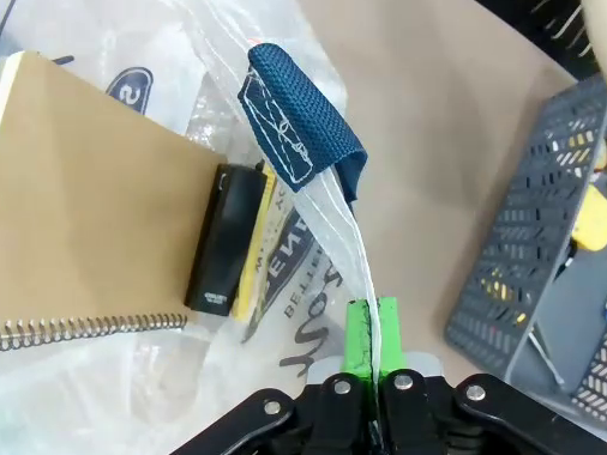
Find a navy strap and give the pixel.
(295,127)
